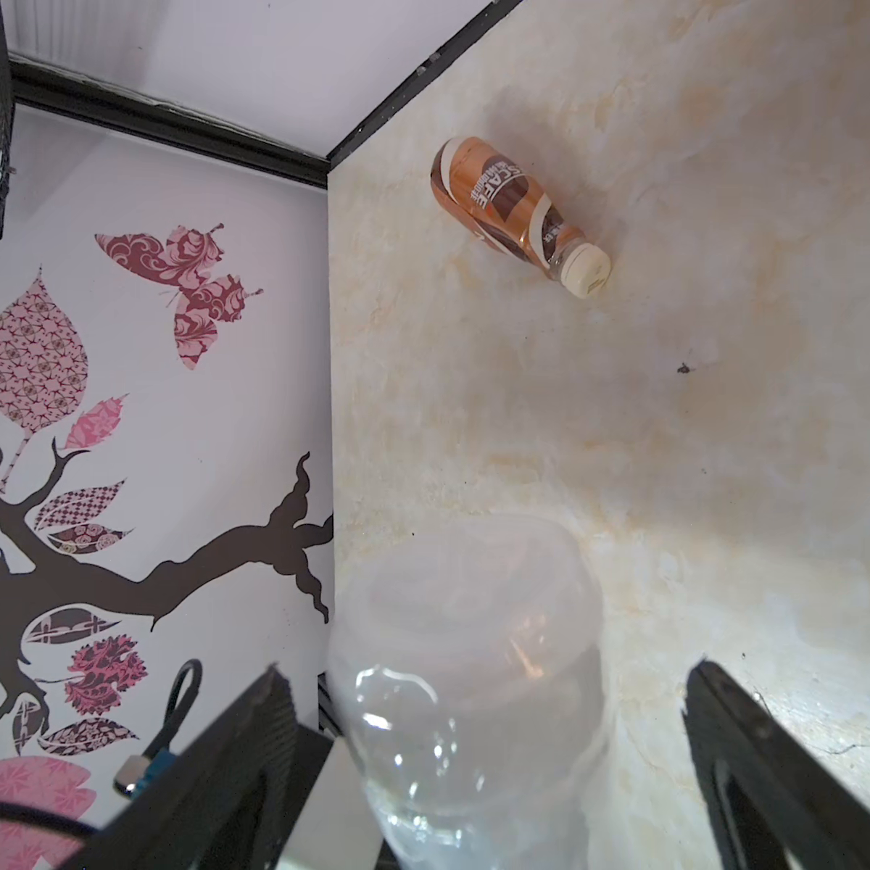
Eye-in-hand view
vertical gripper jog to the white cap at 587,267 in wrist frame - Up: 2 cm
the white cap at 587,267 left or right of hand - Right
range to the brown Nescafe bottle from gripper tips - 32 cm
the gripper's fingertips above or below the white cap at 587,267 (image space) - Below
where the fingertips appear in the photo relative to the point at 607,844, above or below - Above
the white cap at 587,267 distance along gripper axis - 27 cm
